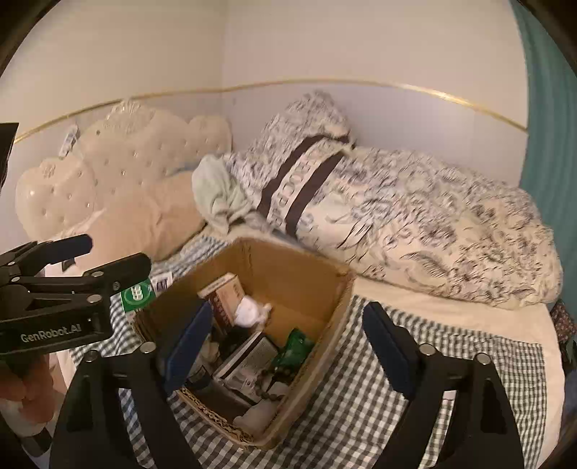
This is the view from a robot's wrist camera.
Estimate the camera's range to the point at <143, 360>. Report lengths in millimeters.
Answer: 67 millimeters.
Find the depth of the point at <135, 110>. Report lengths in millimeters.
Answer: 918 millimeters.
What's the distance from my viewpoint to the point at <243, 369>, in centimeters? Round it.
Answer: 29 centimeters.
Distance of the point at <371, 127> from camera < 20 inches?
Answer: No.
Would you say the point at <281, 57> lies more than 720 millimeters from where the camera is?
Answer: Yes.
